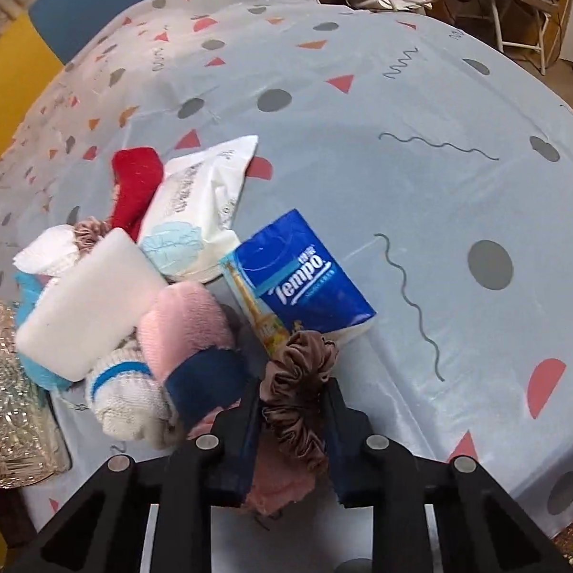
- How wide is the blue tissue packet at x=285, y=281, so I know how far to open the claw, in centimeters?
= 5.2
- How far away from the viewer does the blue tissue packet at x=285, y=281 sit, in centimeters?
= 14.3
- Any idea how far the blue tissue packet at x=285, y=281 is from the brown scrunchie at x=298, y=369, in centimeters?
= 4.9
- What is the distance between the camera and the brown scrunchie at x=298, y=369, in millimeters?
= 110
